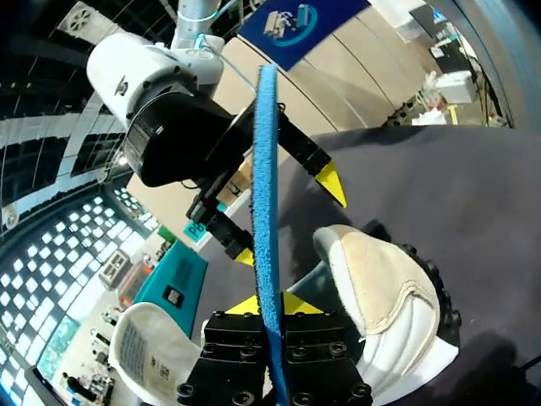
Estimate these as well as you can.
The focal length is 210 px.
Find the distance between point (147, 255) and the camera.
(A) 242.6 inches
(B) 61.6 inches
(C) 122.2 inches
A
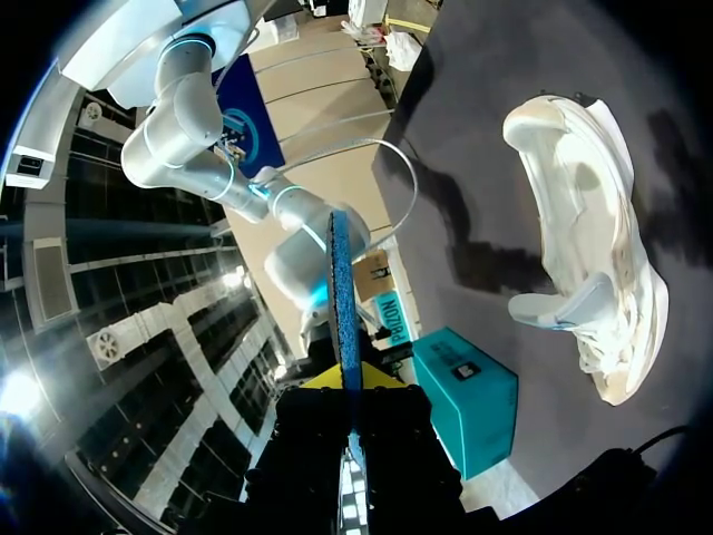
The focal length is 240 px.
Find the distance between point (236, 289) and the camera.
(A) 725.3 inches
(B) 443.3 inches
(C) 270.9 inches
C
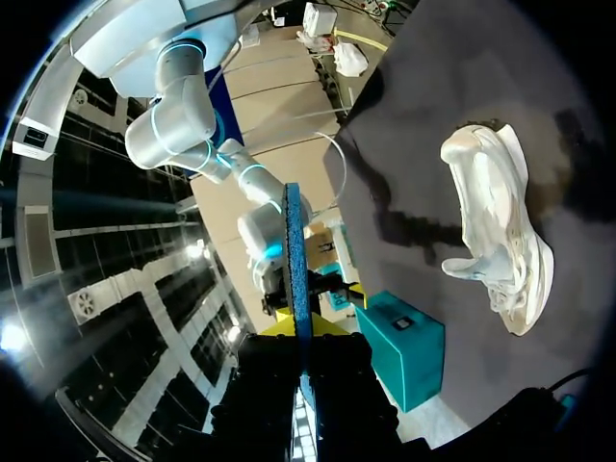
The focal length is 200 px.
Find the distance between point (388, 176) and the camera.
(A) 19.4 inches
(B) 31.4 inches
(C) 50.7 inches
A
